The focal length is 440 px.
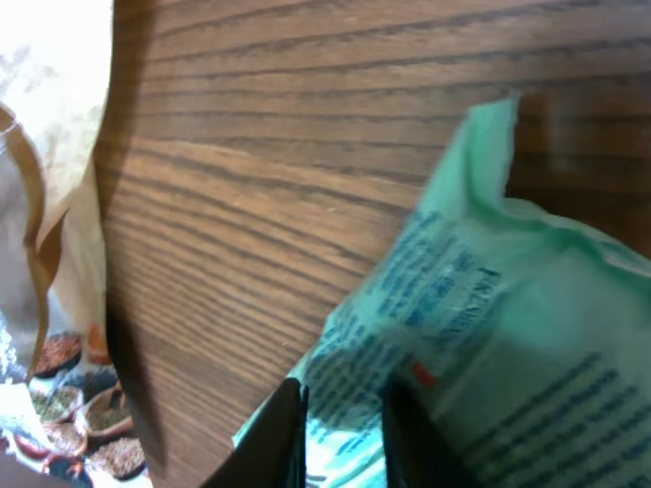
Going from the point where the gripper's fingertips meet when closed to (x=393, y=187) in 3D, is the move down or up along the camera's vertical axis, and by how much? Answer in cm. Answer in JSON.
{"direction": "up", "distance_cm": 4.8}

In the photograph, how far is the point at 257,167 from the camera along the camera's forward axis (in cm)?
12.5

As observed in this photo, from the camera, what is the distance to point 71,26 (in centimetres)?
12.2

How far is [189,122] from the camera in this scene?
136 mm

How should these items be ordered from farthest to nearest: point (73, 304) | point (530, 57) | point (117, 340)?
point (117, 340) > point (73, 304) > point (530, 57)

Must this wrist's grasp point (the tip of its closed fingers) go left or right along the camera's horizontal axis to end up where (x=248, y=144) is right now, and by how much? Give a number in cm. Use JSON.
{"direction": "left", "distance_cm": 2.8}

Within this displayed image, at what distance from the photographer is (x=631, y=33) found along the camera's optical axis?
2.82 inches

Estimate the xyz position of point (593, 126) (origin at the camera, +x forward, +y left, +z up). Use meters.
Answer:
(0.078, -0.050, 0.022)

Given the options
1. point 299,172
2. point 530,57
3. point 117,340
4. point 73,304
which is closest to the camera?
point 530,57

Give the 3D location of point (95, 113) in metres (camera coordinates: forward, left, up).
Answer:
(0.137, 0.069, 0.039)

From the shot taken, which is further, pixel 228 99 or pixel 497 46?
pixel 228 99

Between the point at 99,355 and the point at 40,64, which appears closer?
the point at 40,64

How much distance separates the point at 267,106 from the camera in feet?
0.389

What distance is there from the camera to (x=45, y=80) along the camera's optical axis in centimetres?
12.8

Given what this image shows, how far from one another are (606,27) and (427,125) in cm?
3.7

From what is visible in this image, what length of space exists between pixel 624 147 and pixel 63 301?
166 millimetres

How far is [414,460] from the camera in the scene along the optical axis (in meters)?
0.062

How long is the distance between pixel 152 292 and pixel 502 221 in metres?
0.130

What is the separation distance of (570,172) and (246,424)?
0.398 ft

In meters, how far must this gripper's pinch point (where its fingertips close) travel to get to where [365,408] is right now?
0.002

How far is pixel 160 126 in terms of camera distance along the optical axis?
5.67 inches

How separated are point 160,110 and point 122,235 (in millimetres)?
52

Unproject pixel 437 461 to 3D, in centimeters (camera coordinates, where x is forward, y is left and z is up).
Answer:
(6.1, -1.6, -3.1)

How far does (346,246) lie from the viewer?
0.114 m

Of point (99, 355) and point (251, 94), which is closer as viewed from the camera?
point (251, 94)

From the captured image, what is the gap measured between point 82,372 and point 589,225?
0.529ft

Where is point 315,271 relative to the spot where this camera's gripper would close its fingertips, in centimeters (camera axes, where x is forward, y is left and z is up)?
(2.6, 1.0, 2.7)
